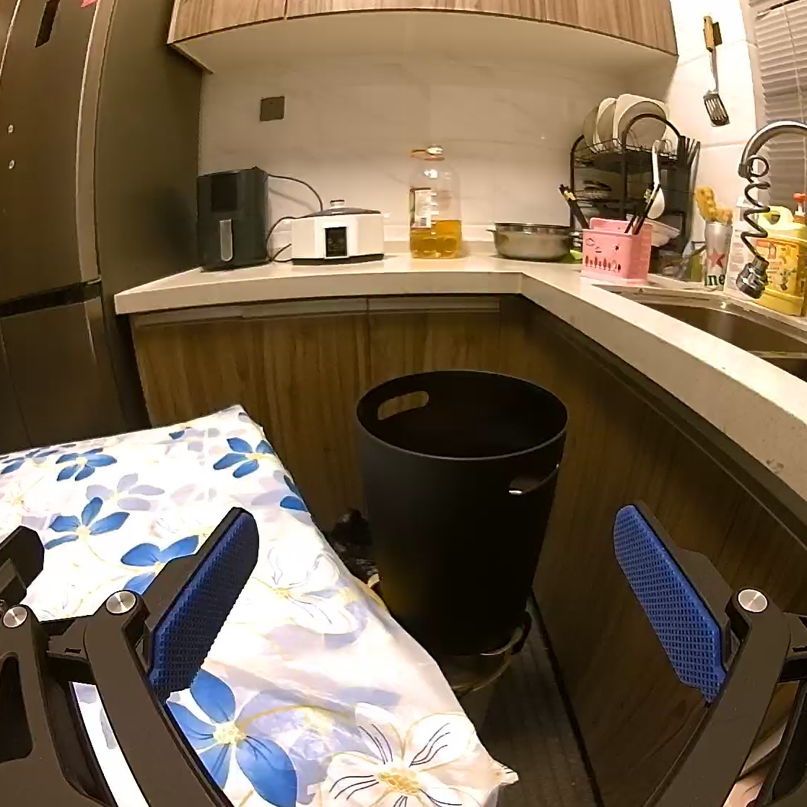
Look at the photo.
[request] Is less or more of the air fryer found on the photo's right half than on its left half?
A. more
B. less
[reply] B
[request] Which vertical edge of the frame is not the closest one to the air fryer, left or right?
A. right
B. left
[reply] A
